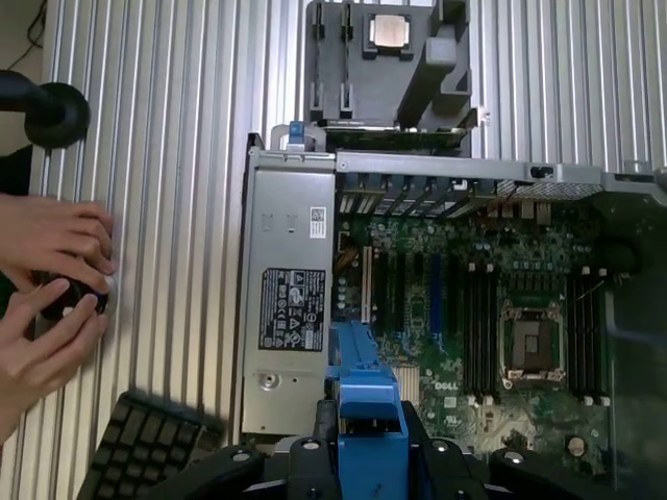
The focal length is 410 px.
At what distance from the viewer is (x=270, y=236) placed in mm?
328

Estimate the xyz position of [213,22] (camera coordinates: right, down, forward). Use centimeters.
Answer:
(-15.3, -29.8, 52.0)

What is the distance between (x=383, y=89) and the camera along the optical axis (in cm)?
51.3

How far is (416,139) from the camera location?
44.8cm

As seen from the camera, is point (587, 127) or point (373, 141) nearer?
point (373, 141)

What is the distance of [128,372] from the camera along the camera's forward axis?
1.550 ft

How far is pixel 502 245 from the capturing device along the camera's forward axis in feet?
1.589

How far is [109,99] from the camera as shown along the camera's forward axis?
505mm

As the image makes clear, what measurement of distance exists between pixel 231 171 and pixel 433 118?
10.13 inches

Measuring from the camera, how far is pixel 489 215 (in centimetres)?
47.3

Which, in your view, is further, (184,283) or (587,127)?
(587,127)

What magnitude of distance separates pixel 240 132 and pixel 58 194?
9.09 inches

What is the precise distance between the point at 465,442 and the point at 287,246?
1.044ft

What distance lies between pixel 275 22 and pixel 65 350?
45.5 centimetres

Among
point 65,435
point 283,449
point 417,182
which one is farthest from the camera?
point 65,435

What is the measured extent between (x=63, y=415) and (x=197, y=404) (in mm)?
154

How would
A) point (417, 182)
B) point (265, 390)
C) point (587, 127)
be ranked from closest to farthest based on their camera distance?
point (265, 390), point (417, 182), point (587, 127)

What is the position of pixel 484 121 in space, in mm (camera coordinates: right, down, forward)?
(193, -170, 521)

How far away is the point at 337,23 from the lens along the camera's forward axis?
20.46 inches

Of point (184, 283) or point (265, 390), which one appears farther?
point (184, 283)

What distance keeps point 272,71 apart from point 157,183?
200mm

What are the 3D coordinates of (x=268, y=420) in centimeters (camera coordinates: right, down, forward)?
(-5.0, 12.8, 31.6)

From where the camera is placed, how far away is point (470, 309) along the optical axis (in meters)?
0.475
